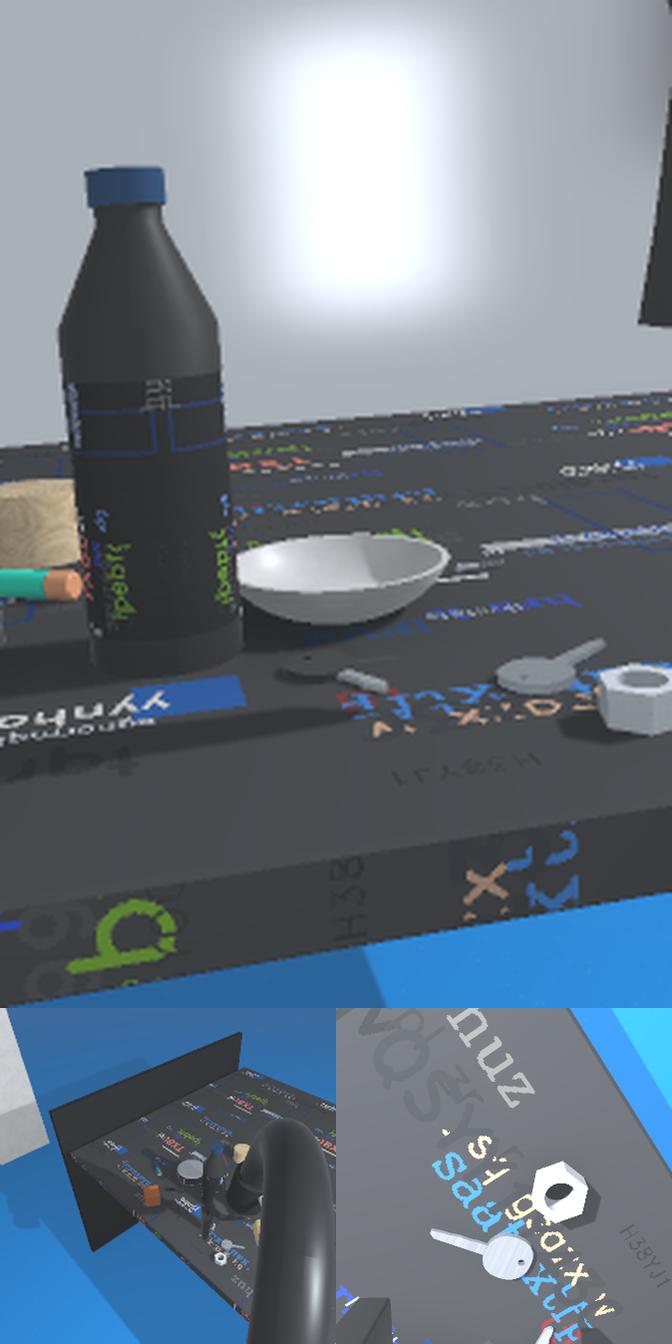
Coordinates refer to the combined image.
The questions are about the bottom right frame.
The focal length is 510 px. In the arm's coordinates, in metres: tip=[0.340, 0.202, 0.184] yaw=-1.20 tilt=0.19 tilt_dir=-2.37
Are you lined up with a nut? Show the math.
Nut: at (563, 1205)
Spot straight below the gripper: (540, 1161)
Offset right in the picture ≈ 0.012 m
Offset up in the picture ≈ -0.023 m
Picture right, in the arm's axes = (cos(yaw), sin(yaw)) = (cos(-1.20), sin(-1.20)) = (0.362, -0.932)
Picture up, in the arm's axes = (-sin(yaw), cos(yaw)) = (0.932, 0.362)
Move = offset right × picture right + offset up × picture up = 0.012 × (0.362, -0.932) + (-0.023) × (0.932, 0.362) = (-0.017, -0.020) m
New position = tip + move = (0.340, 0.202) + (-0.017, -0.020) = (0.323, 0.182) m
Length of the move = √((-0.017)² + (-0.020)²) = 0.026 m
Lined up (within 0.02 m)? 0.026 ≥ 0.02, so no
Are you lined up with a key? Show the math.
Key: at (494, 1252)
Spot straight below the gripper: (540, 1161)
Offset right in the picture ≈ -0.026 m
Offset up in the picture ≈ -0.051 m
Picture right, in the arm's axes = (cos(yaw), sin(yaw)) = (cos(-1.20), sin(-1.20)) = (0.362, -0.932)
Picture up, in the arm's axes = (-sin(yaw), cos(yaw)) = (0.932, 0.362)
Move = offset right × picture right + offset up × picture up = -0.026 × (0.362, -0.932) + (-0.051) × (0.932, 0.362) = (-0.057, 0.006) m
New position = tip + move = (0.340, 0.202) + (-0.057, 0.006) = (0.283, 0.208) m
Length of the move = √((-0.057)² + 0.006²) = 0.057 m
Lined up (within 0.02 m)? 0.057 ≥ 0.02, so no
